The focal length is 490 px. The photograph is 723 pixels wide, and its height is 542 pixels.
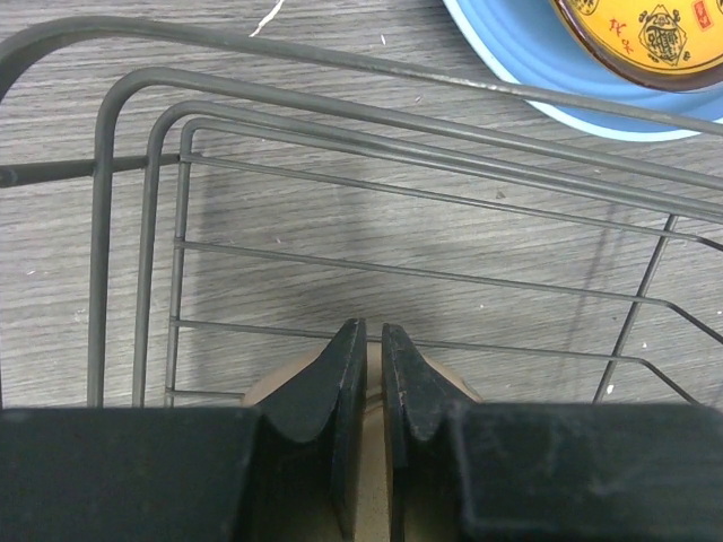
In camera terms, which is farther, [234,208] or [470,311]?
[470,311]

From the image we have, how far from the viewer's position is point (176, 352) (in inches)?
8.19

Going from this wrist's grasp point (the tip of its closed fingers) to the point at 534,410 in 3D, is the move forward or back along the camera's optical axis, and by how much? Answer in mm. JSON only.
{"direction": "back", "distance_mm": 115}

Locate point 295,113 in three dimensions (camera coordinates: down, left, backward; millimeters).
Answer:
(-59, 24, -183)

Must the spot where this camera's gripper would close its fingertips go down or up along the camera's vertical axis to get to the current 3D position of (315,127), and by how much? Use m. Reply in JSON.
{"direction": "up", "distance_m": 0.071}

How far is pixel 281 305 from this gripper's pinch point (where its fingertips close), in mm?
69

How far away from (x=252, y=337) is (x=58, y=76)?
0.386ft

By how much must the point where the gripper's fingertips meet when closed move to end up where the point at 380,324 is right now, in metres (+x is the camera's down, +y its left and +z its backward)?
(0.005, -0.006, -0.070)

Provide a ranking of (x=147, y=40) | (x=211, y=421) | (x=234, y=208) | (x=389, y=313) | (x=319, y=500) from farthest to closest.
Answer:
(x=389, y=313)
(x=234, y=208)
(x=147, y=40)
(x=319, y=500)
(x=211, y=421)

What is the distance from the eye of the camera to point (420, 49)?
181 millimetres

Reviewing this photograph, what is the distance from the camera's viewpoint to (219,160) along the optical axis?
0.18 m

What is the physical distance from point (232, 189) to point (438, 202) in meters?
0.08

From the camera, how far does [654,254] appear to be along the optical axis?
0.756ft

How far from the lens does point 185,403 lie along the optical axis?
0.711 ft

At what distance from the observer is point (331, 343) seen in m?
0.12

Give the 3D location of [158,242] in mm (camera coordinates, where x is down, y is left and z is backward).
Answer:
(-11, 78, -191)

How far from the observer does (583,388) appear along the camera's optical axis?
0.25 metres

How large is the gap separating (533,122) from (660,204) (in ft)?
0.26

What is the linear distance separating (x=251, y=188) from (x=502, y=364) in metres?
0.14

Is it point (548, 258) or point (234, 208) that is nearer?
point (234, 208)

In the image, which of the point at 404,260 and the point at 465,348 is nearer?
the point at 404,260

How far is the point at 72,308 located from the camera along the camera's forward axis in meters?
0.19

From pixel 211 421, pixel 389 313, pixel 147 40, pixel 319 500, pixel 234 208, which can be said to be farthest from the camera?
pixel 389 313

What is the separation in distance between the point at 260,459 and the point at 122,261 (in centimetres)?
17.3

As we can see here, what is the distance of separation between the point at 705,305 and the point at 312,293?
0.672 feet

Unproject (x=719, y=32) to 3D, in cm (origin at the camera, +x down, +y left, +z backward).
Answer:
(-9.1, -13.6, -17.8)

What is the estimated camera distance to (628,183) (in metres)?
0.21
